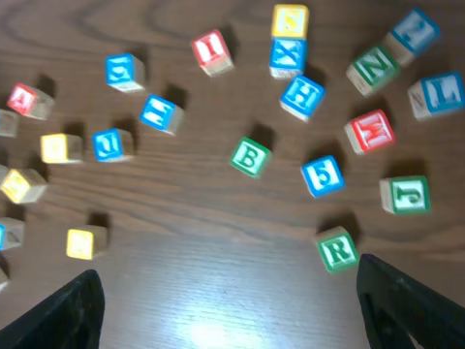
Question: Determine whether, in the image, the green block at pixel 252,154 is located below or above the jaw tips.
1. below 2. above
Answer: 2.

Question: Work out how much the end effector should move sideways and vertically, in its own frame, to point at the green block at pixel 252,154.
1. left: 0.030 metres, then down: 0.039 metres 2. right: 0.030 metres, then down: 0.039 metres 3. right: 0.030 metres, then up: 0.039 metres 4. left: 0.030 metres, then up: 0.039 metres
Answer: 2.

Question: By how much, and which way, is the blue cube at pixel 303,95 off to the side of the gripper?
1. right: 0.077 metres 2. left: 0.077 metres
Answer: 1.

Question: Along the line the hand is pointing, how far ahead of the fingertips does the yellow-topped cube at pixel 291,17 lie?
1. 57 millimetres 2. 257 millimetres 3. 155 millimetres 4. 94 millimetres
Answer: 2.

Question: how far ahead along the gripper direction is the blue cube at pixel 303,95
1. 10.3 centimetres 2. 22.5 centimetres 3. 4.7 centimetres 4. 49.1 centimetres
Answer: 2.

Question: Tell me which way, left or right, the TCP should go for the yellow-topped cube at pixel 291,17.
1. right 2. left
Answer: 1.

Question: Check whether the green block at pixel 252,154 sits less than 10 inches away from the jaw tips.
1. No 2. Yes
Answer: 2.

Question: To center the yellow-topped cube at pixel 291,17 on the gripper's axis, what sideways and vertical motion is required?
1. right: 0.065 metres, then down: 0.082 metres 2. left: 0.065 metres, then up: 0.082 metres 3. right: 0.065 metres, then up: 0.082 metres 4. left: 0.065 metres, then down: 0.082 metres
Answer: 3.

